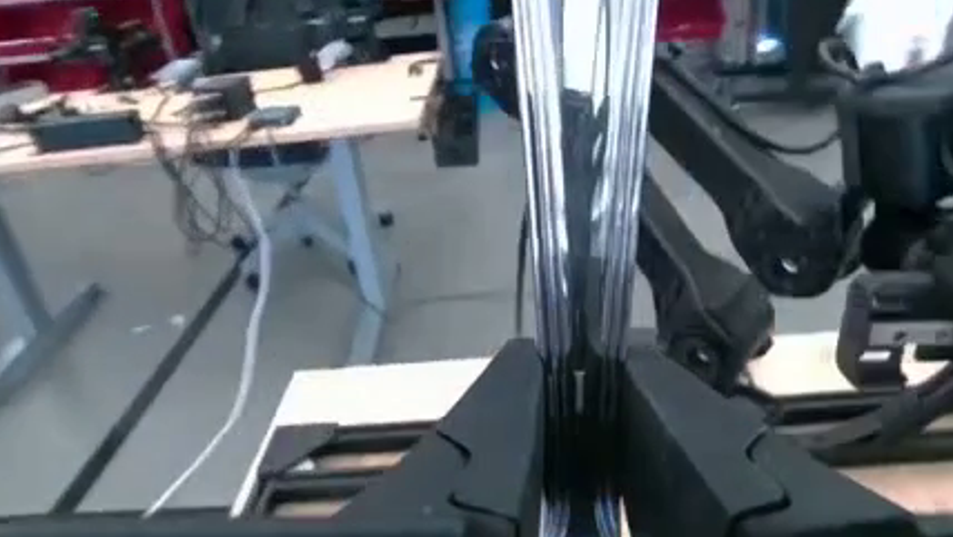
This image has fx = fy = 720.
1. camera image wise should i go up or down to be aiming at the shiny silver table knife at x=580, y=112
up
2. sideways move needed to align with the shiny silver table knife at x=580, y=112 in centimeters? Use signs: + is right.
-0.2
